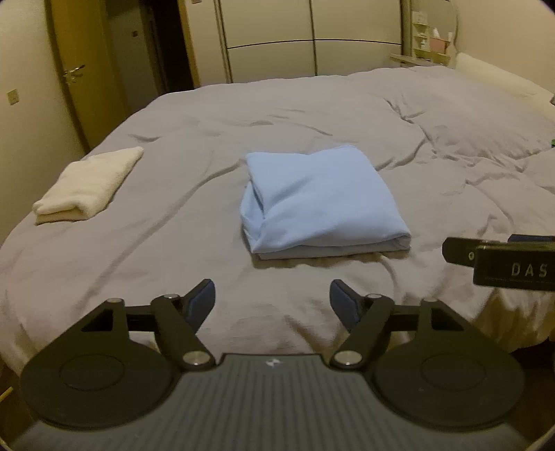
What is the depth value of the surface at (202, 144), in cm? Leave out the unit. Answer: 64.9
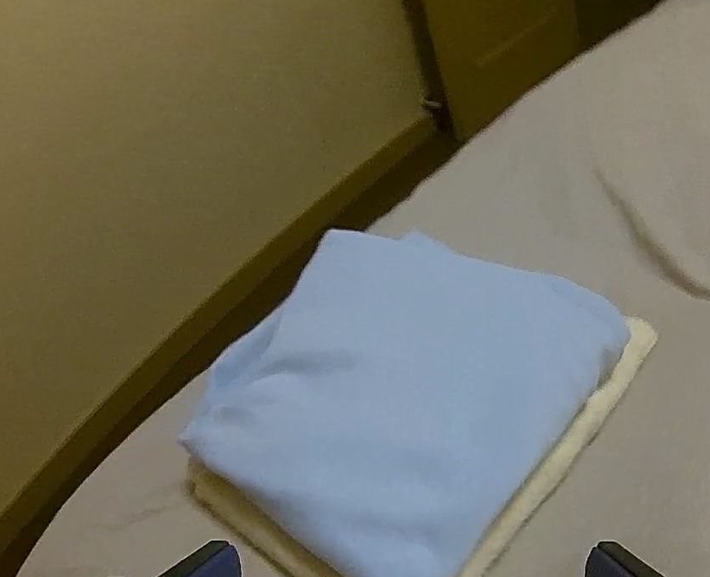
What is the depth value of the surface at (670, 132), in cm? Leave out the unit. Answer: 63.9
